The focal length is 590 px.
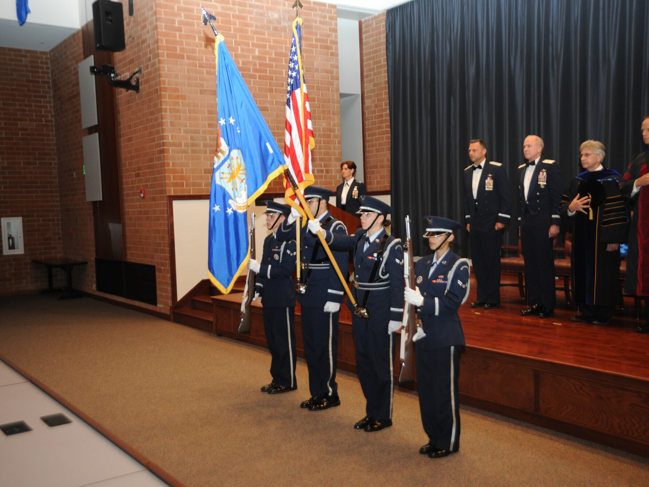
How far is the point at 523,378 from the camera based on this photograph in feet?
12.6

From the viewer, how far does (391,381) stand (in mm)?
3813

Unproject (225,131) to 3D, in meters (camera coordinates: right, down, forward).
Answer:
(-0.75, -0.86, 4.53)

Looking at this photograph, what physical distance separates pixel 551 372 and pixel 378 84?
6.88m

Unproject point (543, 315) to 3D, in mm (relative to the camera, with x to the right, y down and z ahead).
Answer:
(1899, 622, 5135)

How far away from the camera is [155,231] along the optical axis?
7.95 meters

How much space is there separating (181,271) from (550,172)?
4.72 m

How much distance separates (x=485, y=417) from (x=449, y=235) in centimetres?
144

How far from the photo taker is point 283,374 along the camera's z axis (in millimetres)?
4797

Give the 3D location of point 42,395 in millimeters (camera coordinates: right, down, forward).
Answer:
(-1234, 667, 2598)

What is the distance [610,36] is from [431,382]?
16.3 ft

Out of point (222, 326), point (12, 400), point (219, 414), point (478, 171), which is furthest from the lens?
point (222, 326)

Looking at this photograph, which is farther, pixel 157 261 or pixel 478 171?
pixel 157 261

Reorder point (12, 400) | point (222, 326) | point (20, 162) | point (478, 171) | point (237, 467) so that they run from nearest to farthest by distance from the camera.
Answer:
1. point (12, 400)
2. point (237, 467)
3. point (478, 171)
4. point (222, 326)
5. point (20, 162)

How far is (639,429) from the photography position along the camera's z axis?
3.26 meters

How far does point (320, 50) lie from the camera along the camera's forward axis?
8.62 metres

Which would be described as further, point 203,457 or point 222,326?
point 222,326

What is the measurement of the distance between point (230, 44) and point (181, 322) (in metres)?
3.70

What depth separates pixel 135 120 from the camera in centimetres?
817

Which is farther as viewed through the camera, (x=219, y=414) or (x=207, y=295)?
(x=207, y=295)

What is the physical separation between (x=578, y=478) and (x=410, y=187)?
20.5 ft

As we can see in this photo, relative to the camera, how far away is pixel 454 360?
3.37 meters

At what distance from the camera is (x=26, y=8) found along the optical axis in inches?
336
